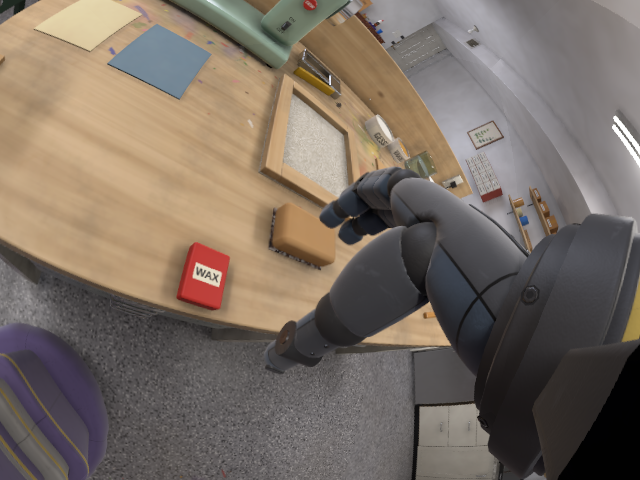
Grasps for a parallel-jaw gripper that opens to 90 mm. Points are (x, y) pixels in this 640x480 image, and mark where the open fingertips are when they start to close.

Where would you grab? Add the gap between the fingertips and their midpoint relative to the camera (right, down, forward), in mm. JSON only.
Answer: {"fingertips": [[172, 267], [227, 287]], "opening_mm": 65, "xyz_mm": [-123, 40, 242]}

